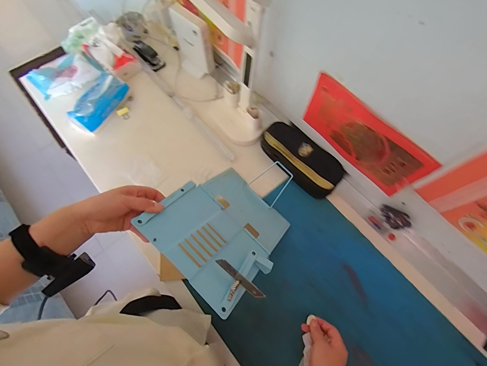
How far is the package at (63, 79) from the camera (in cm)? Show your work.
Opposite edges: (40, 92), (98, 66)
True span ≈ 18.4 cm
Apparent span = √((98 − 40)² + (92 − 66)²) = 64 px
Focal length ≈ 250 px
Depth = focal length × true span ÷ apparent span = 250 × 18.4 ÷ 64 = 71.9 cm
